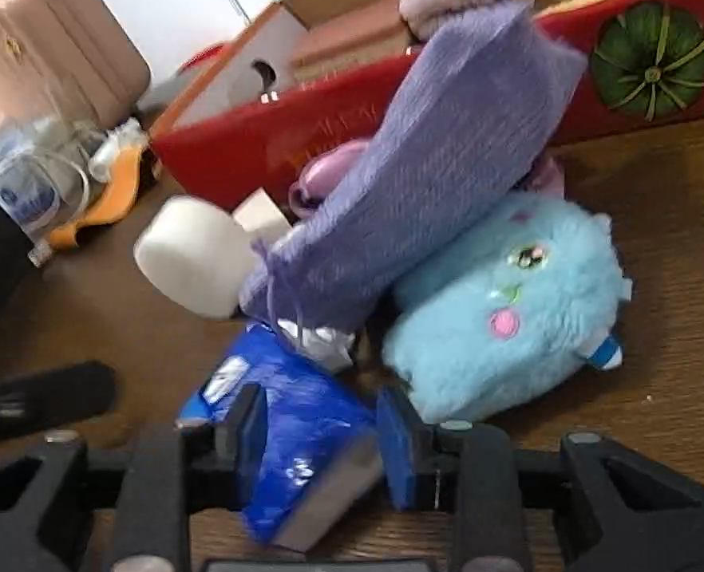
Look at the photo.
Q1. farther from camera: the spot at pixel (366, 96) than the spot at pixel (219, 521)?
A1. yes

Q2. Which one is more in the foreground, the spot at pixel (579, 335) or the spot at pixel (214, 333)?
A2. spot at pixel (579, 335)

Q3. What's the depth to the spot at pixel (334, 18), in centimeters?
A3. 47.6

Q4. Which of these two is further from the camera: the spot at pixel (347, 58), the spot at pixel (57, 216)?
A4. spot at pixel (57, 216)

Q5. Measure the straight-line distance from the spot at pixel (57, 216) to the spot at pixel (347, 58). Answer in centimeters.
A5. 36.8

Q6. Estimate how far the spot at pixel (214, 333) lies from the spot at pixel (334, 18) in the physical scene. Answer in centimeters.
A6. 31.6

